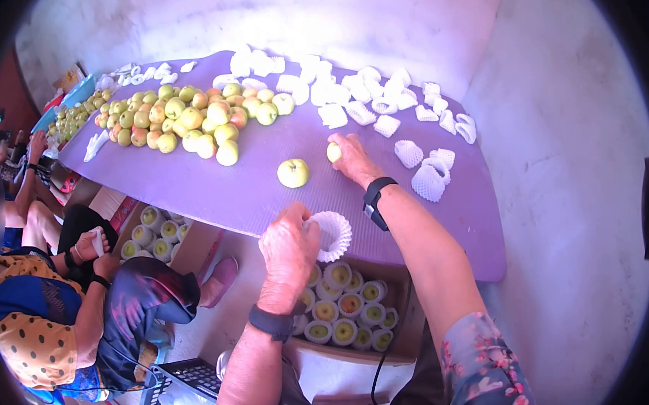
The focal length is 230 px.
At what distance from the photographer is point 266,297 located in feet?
0.832

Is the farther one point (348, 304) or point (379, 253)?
point (348, 304)

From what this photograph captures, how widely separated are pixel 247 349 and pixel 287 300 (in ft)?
0.281

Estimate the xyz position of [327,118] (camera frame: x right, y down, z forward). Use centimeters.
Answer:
(0.9, -23.4, 60.1)

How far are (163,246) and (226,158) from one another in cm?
44.6

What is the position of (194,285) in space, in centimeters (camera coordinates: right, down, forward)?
(-35.0, 22.4, 51.0)

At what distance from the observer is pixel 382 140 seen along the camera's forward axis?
1.949ft

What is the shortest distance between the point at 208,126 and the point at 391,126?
0.498 metres

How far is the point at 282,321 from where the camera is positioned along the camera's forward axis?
0.239 m

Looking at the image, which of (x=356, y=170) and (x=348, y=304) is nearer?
(x=356, y=170)

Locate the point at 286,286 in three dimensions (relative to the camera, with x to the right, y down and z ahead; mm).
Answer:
(-46, 101, 257)

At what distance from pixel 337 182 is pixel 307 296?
14.55 inches

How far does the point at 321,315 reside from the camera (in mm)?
625

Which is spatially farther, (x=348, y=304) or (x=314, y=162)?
(x=348, y=304)

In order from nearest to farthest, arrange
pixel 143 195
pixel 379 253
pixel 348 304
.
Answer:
pixel 379 253
pixel 143 195
pixel 348 304

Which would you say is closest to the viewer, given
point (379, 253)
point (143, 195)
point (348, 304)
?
point (379, 253)

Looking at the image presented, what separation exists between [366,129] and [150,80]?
1161mm

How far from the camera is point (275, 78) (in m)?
0.754

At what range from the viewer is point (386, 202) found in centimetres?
33.8

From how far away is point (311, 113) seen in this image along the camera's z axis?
24.63 inches

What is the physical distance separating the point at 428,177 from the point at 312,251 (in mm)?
331

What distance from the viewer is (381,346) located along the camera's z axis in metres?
0.617

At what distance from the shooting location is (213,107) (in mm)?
469
